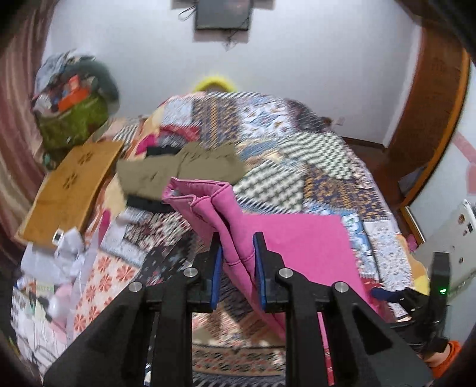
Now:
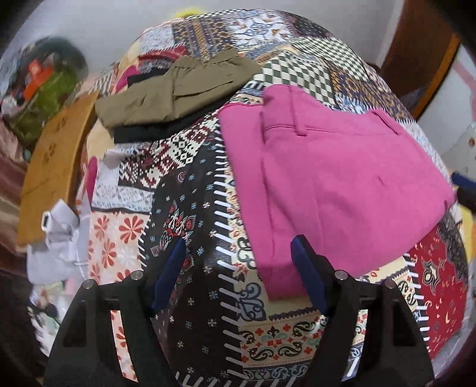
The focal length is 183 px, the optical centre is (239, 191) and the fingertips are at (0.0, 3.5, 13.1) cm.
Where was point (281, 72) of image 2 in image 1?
[255, 184]
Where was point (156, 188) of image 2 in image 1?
[148, 252]
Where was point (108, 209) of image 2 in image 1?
[111, 253]
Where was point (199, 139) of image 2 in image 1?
[185, 226]
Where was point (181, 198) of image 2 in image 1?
[163, 268]
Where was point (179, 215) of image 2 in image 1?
[158, 277]
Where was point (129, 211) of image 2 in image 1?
[127, 261]
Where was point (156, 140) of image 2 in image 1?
[156, 213]
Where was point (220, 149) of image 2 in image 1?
[193, 243]
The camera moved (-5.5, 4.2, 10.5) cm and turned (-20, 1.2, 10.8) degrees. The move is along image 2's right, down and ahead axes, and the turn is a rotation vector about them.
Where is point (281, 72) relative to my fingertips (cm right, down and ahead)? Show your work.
Match in image 1: (255, 184)
Lens distortion: too large to triangulate
Depth by eye ≈ 24.1 cm
Right of the camera ≈ 6.7 cm
Down from the camera ≈ -19.0 cm
Offset = (right, down, depth) - fingertips = (6.7, -19.0, 24.1) - (0.0, 3.5, 13.1) = (6.7, -22.5, 11.0) cm
Is that point where the fingertips would close? no
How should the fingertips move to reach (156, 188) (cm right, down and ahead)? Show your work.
Match in image 1: (148, 252)
Lens distortion: too large to triangulate
Depth by eye ≈ 23.4 cm
Right of the camera ≈ -11.3 cm
Down from the camera ≈ -0.4 cm
Offset = (right, down, depth) - fingertips = (-11.3, -0.4, 23.4) - (0.0, 3.5, 13.1) = (-11.3, -3.9, 10.3) cm
Is that point where the fingertips would close? no
